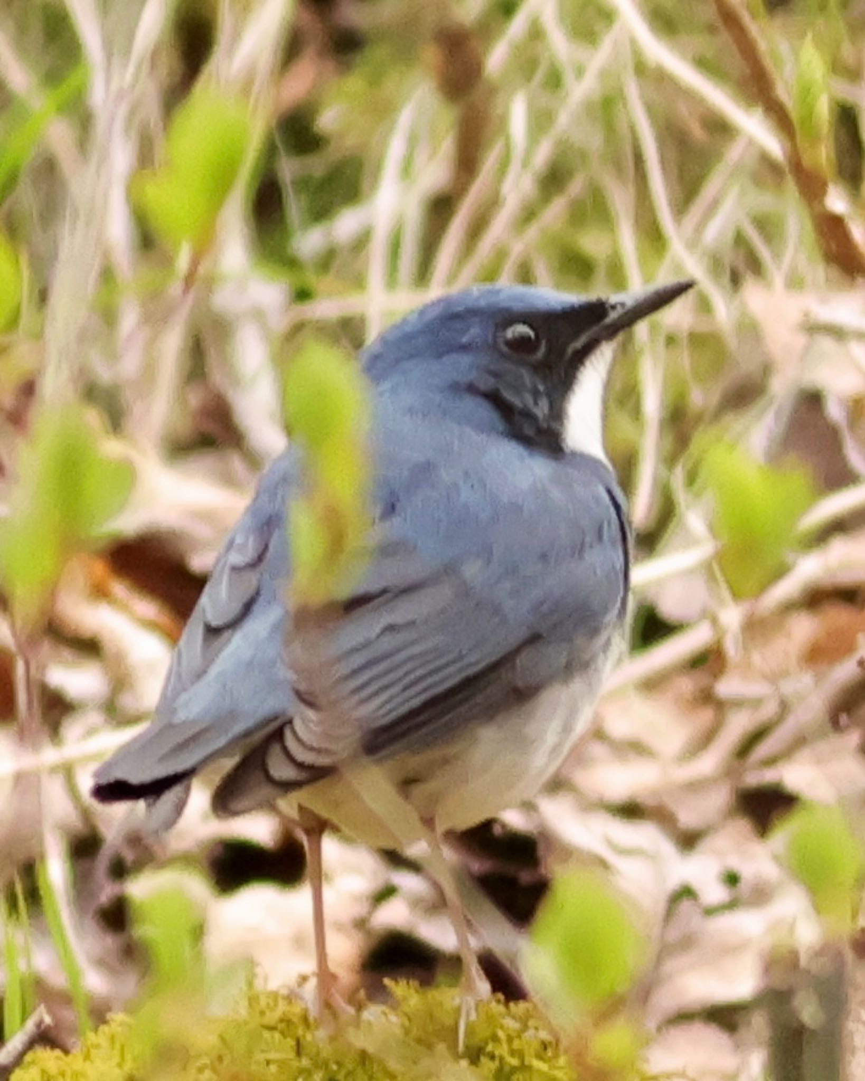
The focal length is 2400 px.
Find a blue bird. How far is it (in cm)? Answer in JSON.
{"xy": [428, 596], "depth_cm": 34.4}
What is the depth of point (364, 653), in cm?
33.4
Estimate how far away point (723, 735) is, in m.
0.452
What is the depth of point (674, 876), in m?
0.400
